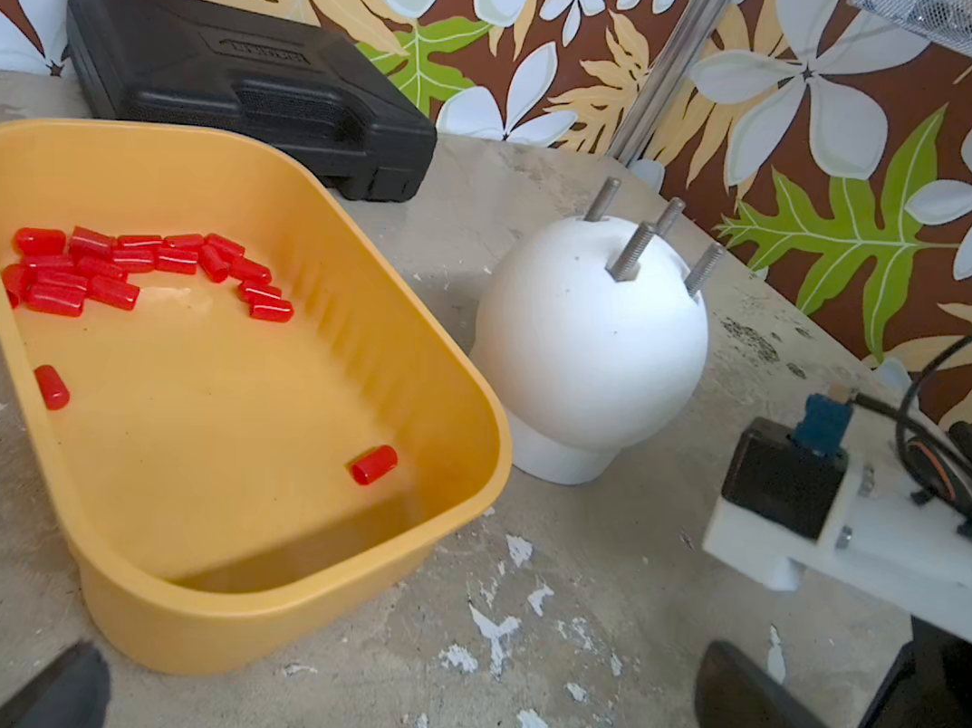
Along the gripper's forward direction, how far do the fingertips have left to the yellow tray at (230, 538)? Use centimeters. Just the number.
12

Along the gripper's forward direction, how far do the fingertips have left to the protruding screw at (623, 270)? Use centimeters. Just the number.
20

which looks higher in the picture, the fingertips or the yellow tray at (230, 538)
the yellow tray at (230, 538)

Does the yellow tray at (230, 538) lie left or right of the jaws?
left

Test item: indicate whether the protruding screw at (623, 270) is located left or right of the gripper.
right

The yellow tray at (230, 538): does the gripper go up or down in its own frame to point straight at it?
down

